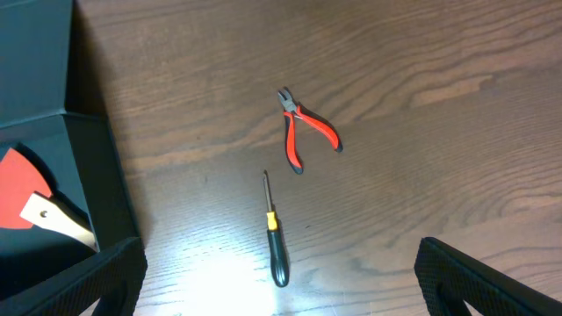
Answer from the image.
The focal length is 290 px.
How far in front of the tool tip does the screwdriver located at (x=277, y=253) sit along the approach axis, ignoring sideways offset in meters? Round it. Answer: Roughly 0.21 meters.
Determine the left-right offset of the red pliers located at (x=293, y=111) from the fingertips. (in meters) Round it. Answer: Right: 0.02 meters.
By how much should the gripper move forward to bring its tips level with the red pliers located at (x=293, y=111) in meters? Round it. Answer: Roughly 0.29 meters.
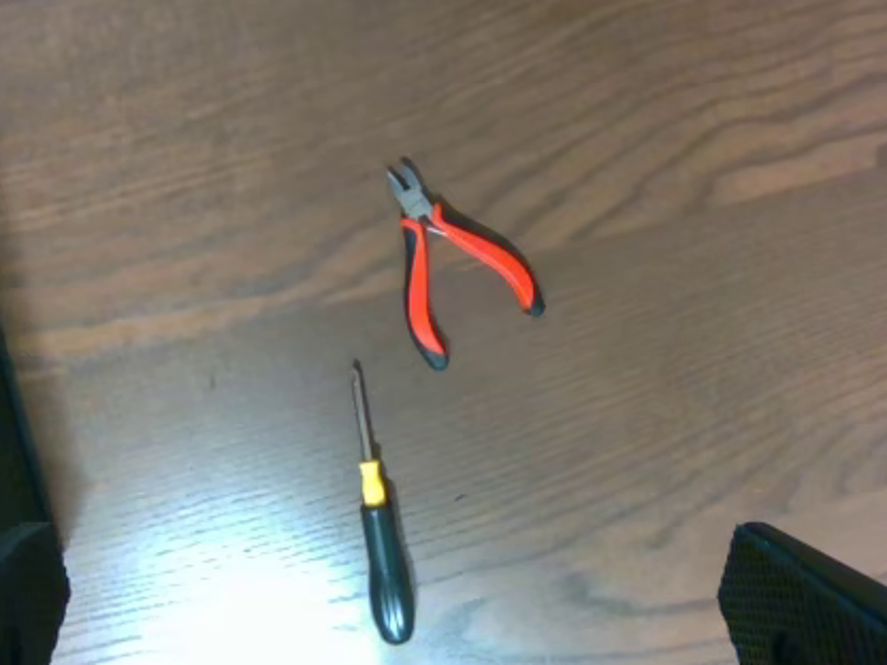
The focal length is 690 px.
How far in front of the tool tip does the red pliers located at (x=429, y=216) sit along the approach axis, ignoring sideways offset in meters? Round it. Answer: Roughly 0.29 meters.
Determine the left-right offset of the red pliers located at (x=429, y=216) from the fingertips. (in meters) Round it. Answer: Right: 0.02 meters.
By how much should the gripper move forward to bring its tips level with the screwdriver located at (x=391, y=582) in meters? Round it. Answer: Roughly 0.21 meters.
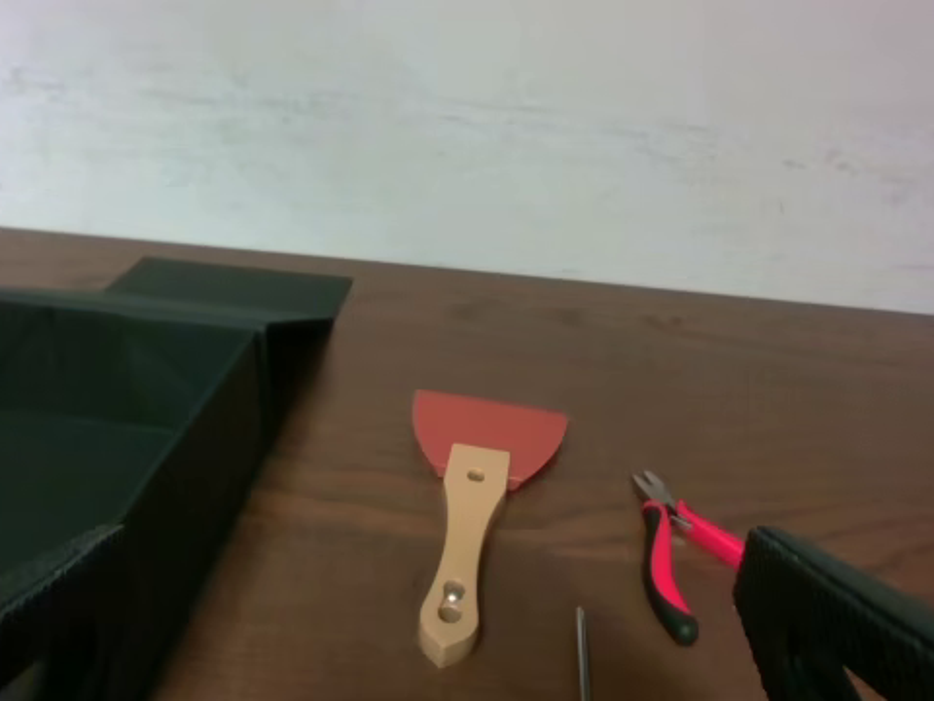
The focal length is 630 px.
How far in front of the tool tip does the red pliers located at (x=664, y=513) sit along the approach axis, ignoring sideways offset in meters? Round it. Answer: Roughly 0.20 meters.
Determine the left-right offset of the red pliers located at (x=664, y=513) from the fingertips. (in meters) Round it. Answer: Right: 0.12 meters.
